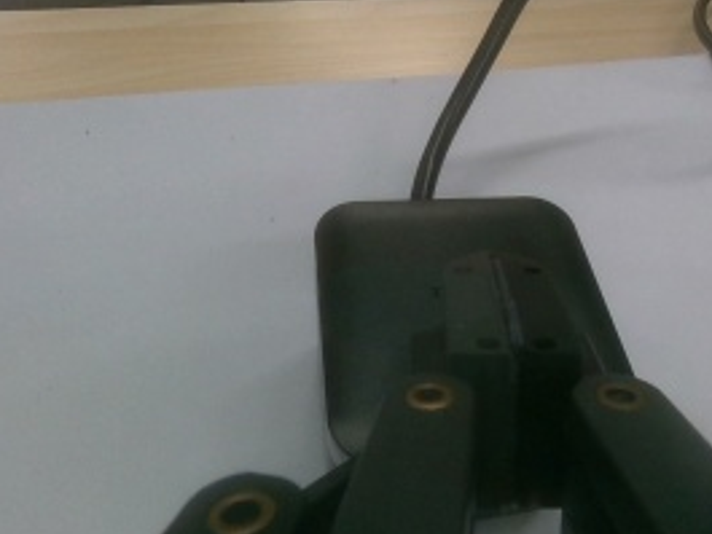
**What is the distance between the camera and pixel <544, 390>, in cm?**
7.6

**what depth is pixel <170, 119> at
Use cm.**
23.3

**How much distance separates the camera from pixel <38, 97>, in cm?**
27.3

**Let me know the depth of pixel <149, 328>. Use cm.**
18.1

